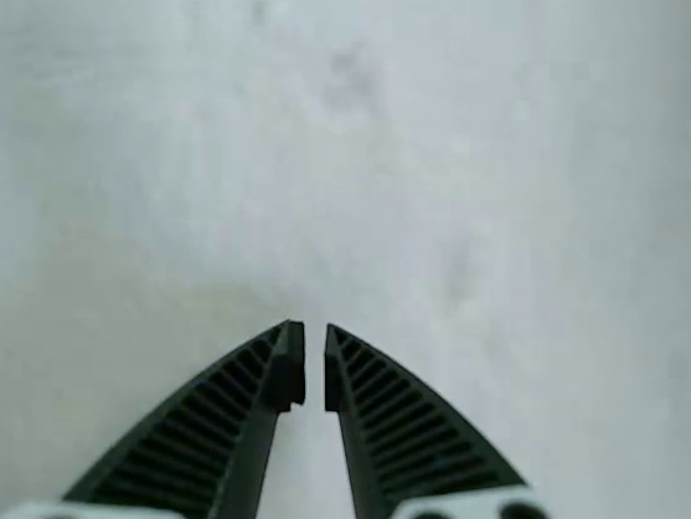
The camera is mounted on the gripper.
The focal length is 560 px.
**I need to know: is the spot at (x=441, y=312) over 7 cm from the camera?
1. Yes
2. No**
1

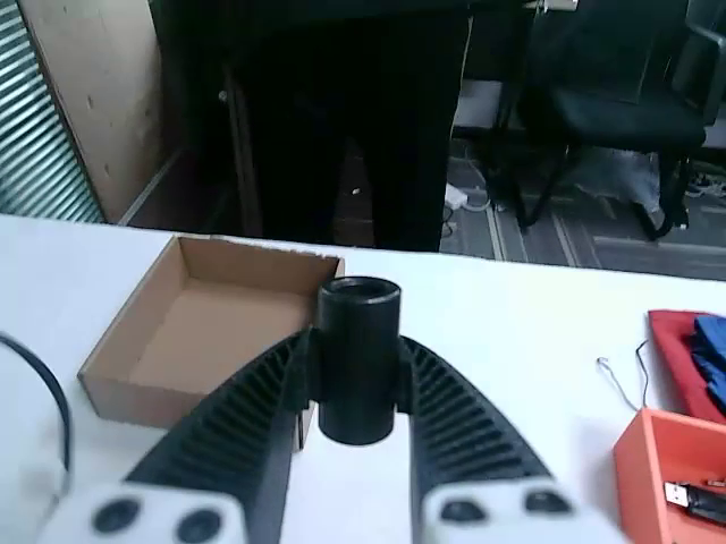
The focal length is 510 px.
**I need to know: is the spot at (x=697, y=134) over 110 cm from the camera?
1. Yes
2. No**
1

